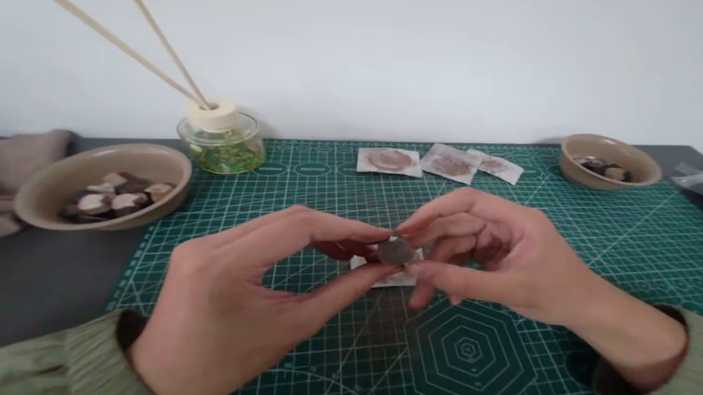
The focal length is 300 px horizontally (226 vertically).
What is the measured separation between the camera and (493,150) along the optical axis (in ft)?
1.259

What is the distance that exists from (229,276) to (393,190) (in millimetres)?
221

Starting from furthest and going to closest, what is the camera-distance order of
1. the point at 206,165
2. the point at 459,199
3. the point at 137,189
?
the point at 206,165 → the point at 137,189 → the point at 459,199

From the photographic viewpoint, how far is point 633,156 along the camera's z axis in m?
0.322

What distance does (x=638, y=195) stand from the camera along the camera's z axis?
1.081ft

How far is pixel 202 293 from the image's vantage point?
12.6cm

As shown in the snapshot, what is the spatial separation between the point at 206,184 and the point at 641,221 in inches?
18.34

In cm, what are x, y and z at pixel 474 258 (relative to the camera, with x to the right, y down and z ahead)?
(9.1, 6.0, 21.1)

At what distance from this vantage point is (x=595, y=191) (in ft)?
1.082

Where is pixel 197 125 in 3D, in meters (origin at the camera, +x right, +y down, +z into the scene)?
(-0.136, -0.087, 0.291)

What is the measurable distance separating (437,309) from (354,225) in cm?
13.7

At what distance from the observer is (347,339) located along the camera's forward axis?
212 mm

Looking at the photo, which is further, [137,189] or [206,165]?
[206,165]

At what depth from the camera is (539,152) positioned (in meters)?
0.382

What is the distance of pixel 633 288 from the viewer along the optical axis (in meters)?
0.240

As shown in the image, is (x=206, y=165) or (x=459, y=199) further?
(x=206, y=165)

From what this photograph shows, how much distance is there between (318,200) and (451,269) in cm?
17.6

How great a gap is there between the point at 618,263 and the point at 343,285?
277 mm

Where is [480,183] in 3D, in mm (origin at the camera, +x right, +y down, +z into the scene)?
(151, -22, 333)

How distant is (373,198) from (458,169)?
118mm

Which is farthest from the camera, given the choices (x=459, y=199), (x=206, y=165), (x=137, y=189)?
(x=206, y=165)

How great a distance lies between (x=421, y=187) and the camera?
0.323 m
